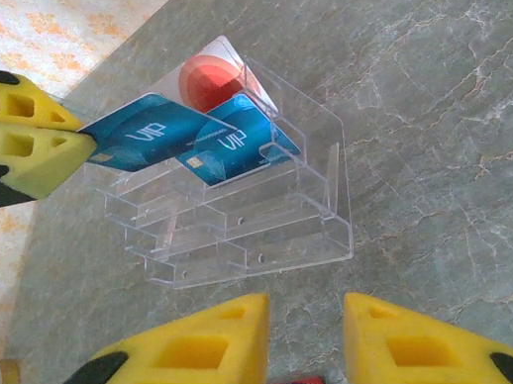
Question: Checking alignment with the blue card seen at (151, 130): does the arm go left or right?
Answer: left

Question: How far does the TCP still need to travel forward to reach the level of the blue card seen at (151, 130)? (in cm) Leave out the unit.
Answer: 11

